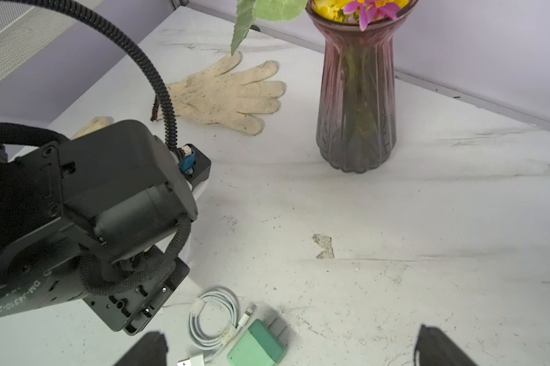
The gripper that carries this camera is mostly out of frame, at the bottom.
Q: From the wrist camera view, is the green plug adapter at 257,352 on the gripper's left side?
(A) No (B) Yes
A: B
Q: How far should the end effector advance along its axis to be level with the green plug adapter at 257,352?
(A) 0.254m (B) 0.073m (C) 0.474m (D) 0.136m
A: D
